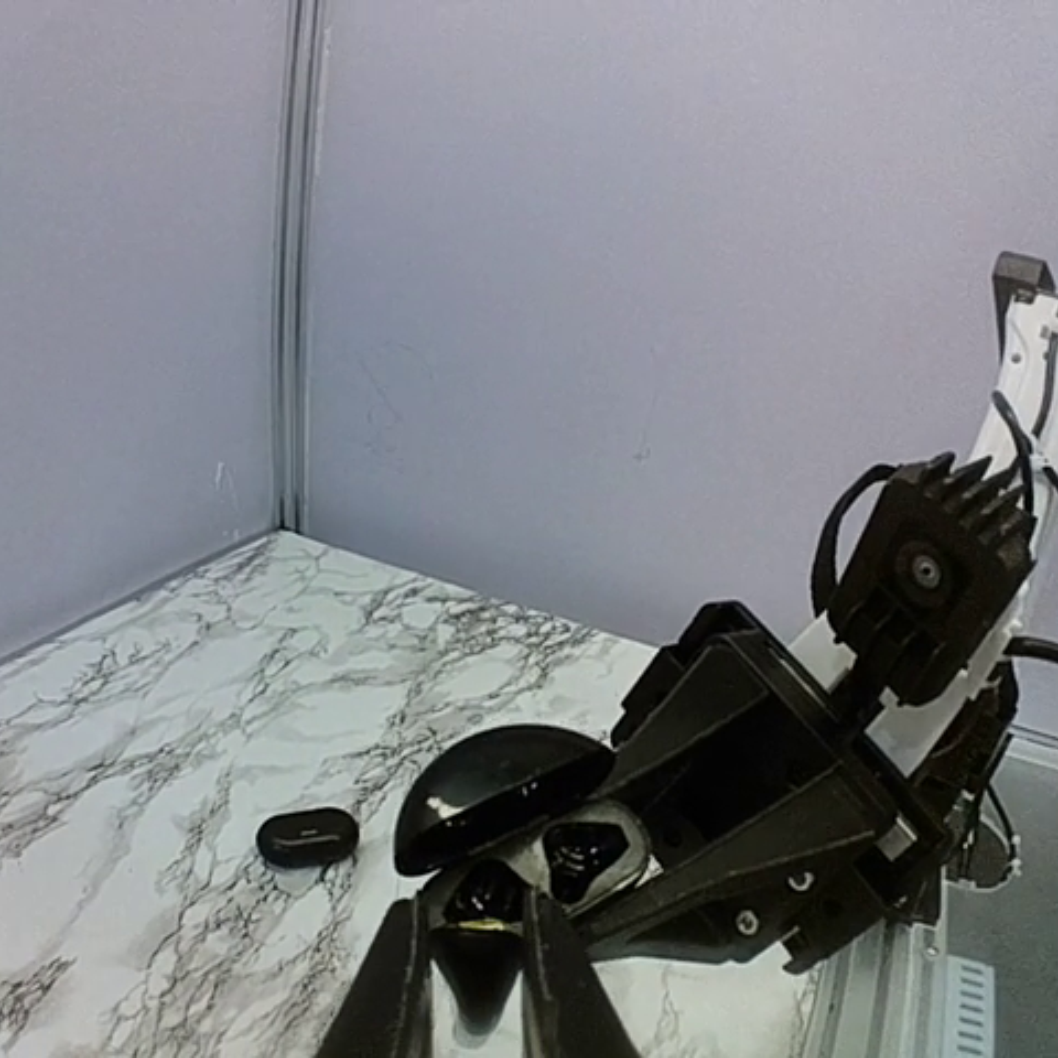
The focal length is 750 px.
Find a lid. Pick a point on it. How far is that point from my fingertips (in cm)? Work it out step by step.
Where the fingertips would meet: at (477, 931), depth: about 9.3 cm
Lid: at (501, 794), depth: about 12.8 cm
Ahead = object depth - fingertip depth = 12.8 - 9.3 = 3.5 cm
Right of the fingertips: about 0.5 cm
Down from the fingertips: about -0.8 cm
Total distance = sqrt(ahead^2 + right^2 + down^2) = sqrt(3.5^2 + 0.5^2 + (-0.8)^2) = 3.6 cm
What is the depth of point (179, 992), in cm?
34.0
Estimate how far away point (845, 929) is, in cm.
16.4
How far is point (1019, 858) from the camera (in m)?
0.441
